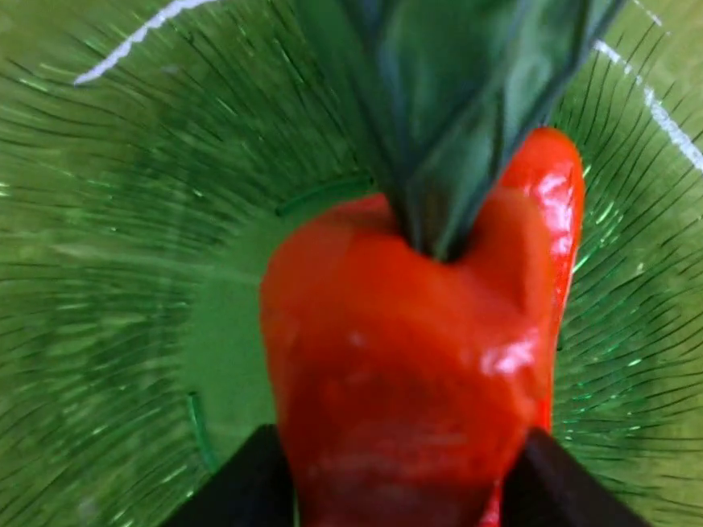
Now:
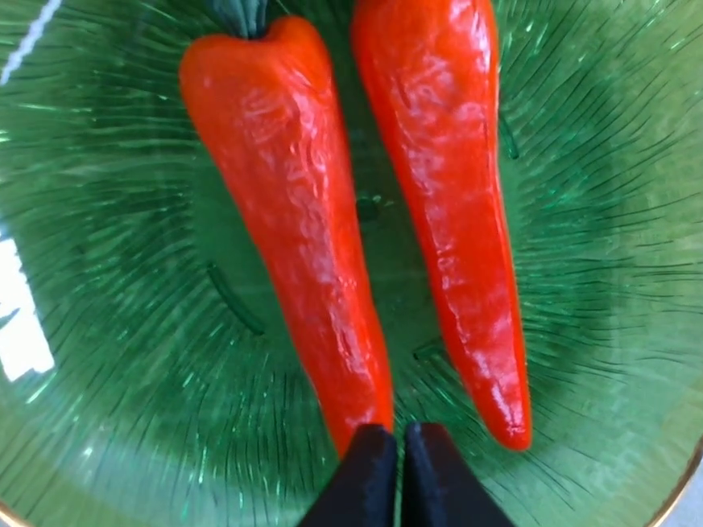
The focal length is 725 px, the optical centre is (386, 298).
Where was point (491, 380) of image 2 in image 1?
out of view
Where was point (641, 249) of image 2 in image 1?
[667, 481]
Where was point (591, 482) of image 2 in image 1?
out of view
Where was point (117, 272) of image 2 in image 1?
[78, 378]
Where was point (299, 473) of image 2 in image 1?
out of view
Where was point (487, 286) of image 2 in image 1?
hidden
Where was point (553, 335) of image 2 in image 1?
out of view
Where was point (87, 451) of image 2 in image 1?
out of view
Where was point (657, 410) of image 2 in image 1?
out of view
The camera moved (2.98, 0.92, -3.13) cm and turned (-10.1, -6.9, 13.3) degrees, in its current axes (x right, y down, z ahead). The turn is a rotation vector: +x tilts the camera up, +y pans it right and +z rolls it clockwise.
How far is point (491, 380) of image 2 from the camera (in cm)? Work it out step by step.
In image 1: out of view, so can't triangulate
Depth ≈ 22.2 cm
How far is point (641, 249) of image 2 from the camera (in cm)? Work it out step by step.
In image 1: (667, 481)
Lens distortion: small
Without the rotation = (667, 481) rotated by (10.1, 6.9, -13.3) degrees = (787, 276)
Disparity in x = 787 − 641 = 146 px
Pixels from centre = 787 − 386 = 401 px
Depth = (focal length × move right − pixels from centre × move ahead) / disparity = (725 × 2.98 − 401 × (-3.13)) / 146 = (2160.5 − (-1255.13)) / 146 = 3415.63 / 146 = 23.4 cm
